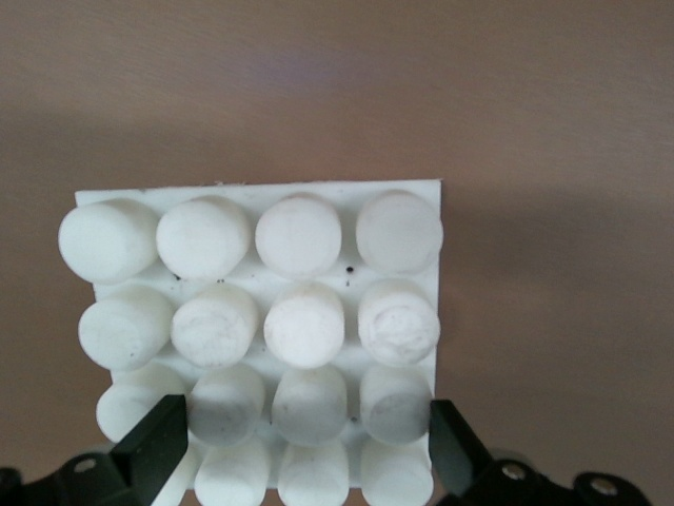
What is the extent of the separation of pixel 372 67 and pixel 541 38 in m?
0.056

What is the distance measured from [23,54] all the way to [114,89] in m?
0.032

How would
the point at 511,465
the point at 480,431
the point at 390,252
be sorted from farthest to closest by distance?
the point at 480,431
the point at 390,252
the point at 511,465

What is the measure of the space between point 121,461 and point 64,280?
80 mm

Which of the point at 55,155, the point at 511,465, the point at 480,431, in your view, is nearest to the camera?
the point at 511,465

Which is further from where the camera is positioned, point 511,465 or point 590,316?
point 590,316

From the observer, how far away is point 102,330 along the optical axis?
132mm

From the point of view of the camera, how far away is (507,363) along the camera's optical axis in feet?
0.530

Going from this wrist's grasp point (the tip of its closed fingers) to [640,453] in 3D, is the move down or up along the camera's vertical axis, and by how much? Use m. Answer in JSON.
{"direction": "down", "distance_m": 0.024}

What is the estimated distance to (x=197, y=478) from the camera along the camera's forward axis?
0.146 meters

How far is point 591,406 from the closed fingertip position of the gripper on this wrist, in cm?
11.4

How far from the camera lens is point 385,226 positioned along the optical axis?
0.406ft

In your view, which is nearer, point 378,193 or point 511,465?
point 511,465

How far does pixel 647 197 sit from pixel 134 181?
0.607 feet

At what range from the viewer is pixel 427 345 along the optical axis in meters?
0.128

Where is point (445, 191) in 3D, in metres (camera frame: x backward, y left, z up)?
(-0.146, -0.038, 0.023)

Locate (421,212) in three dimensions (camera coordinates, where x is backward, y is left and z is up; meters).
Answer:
(-0.123, -0.025, 0.013)

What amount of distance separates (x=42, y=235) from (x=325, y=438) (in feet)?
0.426

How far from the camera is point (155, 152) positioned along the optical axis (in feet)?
0.475

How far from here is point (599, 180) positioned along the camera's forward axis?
143 millimetres

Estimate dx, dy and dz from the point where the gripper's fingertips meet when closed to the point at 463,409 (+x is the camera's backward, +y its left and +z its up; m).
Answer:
(-0.004, -0.062, -0.004)

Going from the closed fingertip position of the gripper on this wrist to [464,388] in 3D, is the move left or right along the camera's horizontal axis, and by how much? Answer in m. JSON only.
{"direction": "right", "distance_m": 0.062}

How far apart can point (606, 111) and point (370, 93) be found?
0.081m

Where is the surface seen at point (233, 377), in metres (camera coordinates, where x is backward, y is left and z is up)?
(-0.144, 0.038, -0.044)

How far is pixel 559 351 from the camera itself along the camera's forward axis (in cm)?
16.0

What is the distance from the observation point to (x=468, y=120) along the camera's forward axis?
140 mm
